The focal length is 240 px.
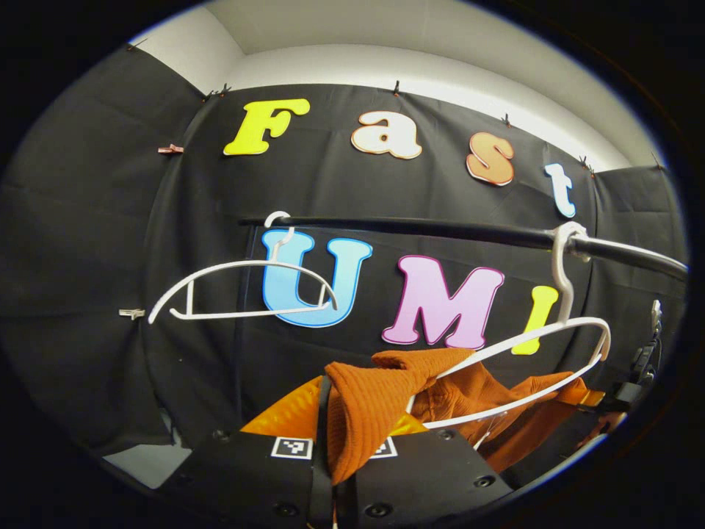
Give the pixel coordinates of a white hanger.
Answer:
(546, 345)

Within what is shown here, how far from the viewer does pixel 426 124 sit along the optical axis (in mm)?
710

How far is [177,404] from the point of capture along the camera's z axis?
0.647 meters

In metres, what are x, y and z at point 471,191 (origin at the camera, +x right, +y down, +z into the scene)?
(0.411, -0.281, 0.691)

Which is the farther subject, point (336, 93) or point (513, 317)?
point (336, 93)

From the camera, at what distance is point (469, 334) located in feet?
2.047

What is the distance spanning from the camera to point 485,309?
2.052 ft

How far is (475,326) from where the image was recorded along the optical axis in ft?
2.047

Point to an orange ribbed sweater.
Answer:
[372,400]

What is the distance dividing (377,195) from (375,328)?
45.4 cm

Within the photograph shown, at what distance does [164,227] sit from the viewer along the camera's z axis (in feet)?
2.119

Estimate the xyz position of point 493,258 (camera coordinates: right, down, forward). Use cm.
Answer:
(44.3, -2.1, 63.7)

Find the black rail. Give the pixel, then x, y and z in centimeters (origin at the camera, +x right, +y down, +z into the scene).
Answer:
[453,234], at (9.3, -3.2, 19.9)

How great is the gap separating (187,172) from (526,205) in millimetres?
1285

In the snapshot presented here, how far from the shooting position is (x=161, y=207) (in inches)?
24.88

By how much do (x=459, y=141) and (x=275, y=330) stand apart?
38.83 inches

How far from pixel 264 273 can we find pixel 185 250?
1.067 ft

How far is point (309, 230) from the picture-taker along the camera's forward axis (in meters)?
0.672
